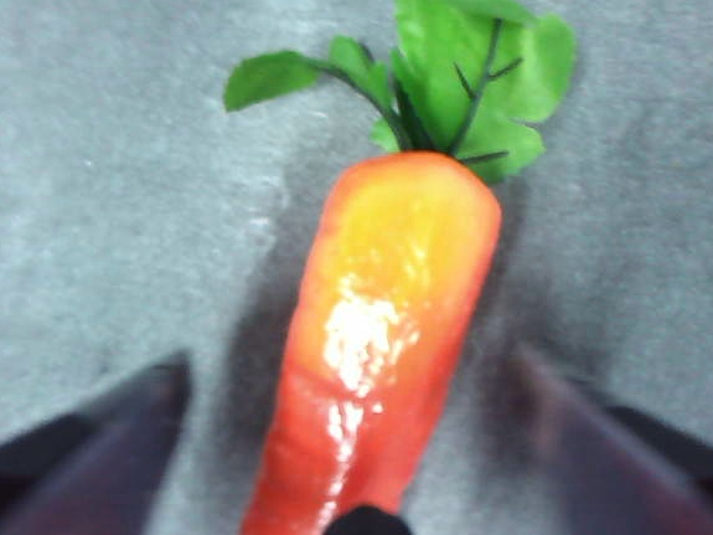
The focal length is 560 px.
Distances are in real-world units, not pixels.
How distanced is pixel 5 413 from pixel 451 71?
0.146m

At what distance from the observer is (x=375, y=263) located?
0.354 ft

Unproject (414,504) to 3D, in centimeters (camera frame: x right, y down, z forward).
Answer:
(1.4, 5.6, 13.5)

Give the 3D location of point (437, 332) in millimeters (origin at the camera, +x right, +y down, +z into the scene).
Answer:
(16, 13, 110)

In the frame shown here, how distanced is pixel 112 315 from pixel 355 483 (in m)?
0.086

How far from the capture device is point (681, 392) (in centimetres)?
13.1

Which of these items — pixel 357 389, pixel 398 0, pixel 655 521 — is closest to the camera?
pixel 655 521

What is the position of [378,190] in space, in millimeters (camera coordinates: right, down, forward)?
(4, -15, 110)

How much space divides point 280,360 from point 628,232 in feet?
0.308

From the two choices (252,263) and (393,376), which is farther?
(252,263)

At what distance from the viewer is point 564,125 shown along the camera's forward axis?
0.485ft

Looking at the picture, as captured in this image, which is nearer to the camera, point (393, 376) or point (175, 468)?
point (393, 376)

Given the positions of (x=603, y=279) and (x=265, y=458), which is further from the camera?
(x=603, y=279)

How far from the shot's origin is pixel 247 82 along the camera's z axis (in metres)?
0.139

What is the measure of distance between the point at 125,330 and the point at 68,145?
60 millimetres

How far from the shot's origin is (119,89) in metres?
0.169

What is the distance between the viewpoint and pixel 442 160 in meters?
0.111

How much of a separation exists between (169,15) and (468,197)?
12.0 cm

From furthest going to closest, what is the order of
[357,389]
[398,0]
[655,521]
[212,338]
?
[212,338]
[398,0]
[357,389]
[655,521]

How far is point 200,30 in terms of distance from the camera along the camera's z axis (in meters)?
0.169

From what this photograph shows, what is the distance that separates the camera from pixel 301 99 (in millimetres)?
160

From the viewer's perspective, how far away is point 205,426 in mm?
145

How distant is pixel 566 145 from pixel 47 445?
133 millimetres
